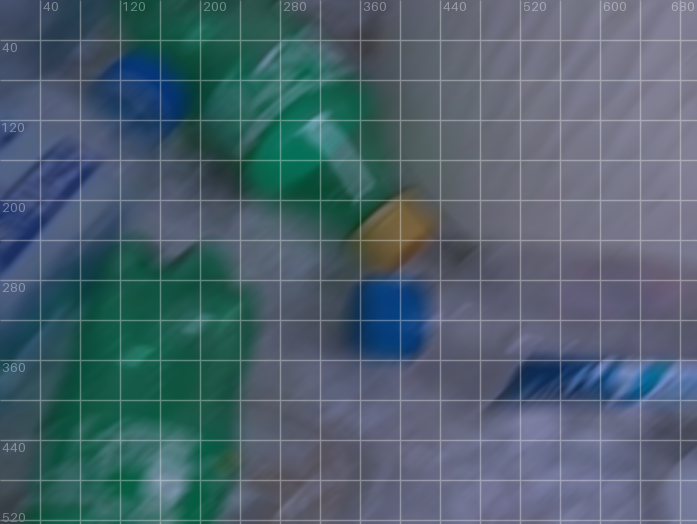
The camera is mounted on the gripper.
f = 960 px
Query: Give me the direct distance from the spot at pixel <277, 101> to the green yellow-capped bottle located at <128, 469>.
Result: approximately 15.5 cm
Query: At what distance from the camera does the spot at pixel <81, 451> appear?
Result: approximately 26.6 cm
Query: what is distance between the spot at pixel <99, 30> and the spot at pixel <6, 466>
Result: approximately 19.4 cm
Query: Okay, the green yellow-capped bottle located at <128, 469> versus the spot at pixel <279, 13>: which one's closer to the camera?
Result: the green yellow-capped bottle located at <128, 469>
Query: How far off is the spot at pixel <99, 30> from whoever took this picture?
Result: approximately 41.9 cm
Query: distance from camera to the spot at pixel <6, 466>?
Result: approximately 31.4 cm
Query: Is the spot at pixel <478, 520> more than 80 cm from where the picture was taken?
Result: no
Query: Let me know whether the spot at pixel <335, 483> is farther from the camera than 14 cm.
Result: yes
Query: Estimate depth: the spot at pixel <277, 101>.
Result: approximately 36.1 cm
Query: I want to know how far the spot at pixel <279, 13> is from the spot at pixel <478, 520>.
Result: approximately 20.8 cm
